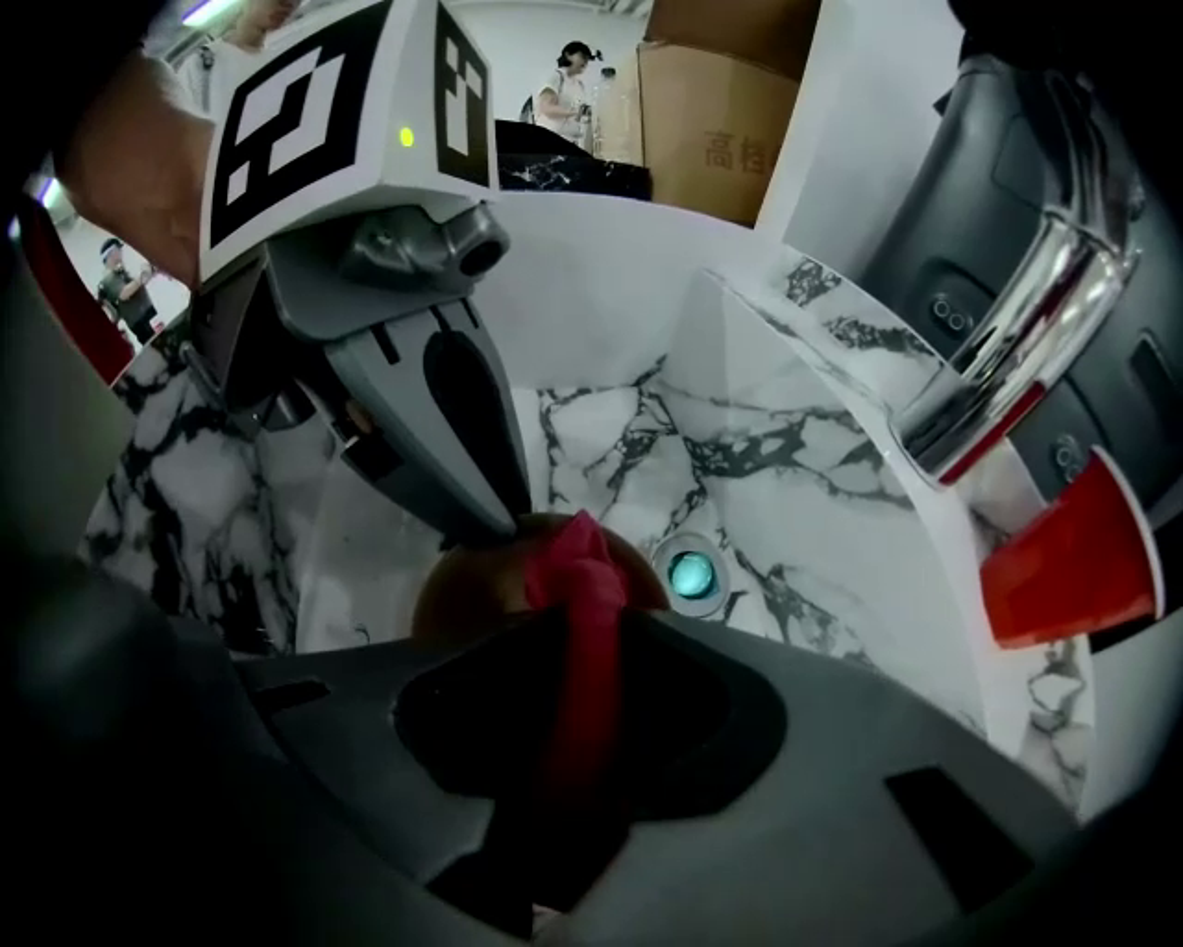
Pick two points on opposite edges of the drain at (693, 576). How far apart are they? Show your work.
True span ≈ 6.1 cm
Opposite edges: (674, 535), (711, 612)
Span in pixels = √((711 - 674)² + (612 - 535)²) = 85 px
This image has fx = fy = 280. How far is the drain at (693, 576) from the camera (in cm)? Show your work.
Distance from the camera = focal length × true span / span in pixels = 280 × 6.1 / 85 = 20.1 cm
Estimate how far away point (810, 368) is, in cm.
12.0
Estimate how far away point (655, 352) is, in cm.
26.2
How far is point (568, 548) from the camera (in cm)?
13.0
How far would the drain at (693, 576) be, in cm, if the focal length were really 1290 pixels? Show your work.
Distance from the camera = focal length × true span / span in pixels = 1290 × 6.1 / 85 = 92.6 cm
